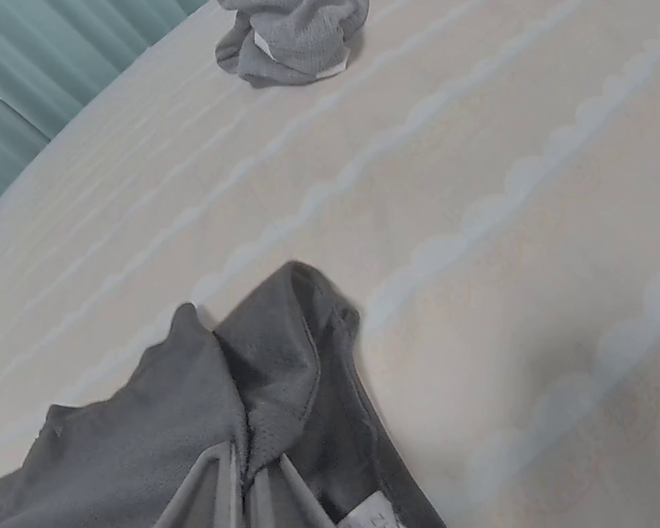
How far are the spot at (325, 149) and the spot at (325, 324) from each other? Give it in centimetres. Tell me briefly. That's roughly 12.9cm.
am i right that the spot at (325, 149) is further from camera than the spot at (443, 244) yes
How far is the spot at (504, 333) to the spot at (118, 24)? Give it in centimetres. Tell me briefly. roughly 156.1cm
